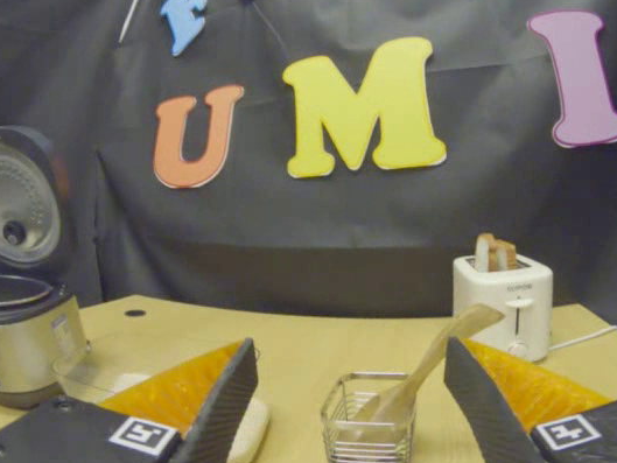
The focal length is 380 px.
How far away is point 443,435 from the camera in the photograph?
349 mm

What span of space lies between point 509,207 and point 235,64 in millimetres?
805

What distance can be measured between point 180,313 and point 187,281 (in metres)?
0.140

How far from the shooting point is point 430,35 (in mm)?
675

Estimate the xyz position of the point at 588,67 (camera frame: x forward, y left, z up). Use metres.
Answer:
(0.515, -0.522, 0.345)

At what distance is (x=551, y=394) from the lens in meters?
0.089

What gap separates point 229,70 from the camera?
0.957 metres

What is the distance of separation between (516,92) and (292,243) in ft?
1.953

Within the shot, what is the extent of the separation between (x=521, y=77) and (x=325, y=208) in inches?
20.01

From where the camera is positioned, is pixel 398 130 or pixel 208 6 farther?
pixel 208 6

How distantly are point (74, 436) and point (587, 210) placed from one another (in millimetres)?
771

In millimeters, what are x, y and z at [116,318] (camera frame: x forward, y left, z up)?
(858, 489, -256)

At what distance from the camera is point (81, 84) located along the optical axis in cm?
109.6

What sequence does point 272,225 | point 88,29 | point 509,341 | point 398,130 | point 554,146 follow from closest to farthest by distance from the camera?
point 509,341 → point 554,146 → point 398,130 → point 272,225 → point 88,29

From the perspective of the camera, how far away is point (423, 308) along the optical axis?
0.752m

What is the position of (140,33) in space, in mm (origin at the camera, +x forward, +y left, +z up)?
(1154, 652, 818)

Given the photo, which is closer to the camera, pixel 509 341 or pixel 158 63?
pixel 509 341

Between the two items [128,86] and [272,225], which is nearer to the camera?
[272,225]

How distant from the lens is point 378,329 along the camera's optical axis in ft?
2.460

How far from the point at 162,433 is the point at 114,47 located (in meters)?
1.591

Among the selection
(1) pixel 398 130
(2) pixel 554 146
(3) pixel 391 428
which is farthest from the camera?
(1) pixel 398 130

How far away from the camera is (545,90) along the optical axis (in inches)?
22.44

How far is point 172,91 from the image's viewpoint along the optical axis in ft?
3.512
